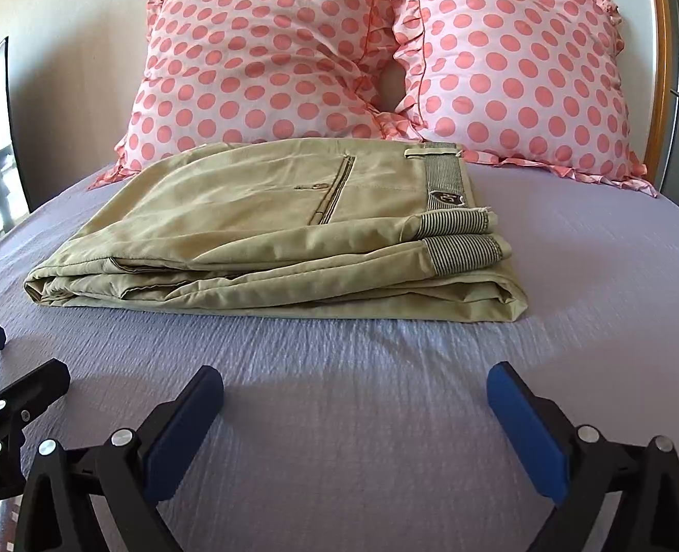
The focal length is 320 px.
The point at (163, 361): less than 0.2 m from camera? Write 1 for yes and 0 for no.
1
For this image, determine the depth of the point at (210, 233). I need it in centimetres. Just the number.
14.6
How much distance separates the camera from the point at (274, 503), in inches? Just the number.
3.0
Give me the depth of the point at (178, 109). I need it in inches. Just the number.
14.6
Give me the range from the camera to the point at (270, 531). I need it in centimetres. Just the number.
6.8
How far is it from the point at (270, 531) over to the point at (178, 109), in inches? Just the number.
19.1
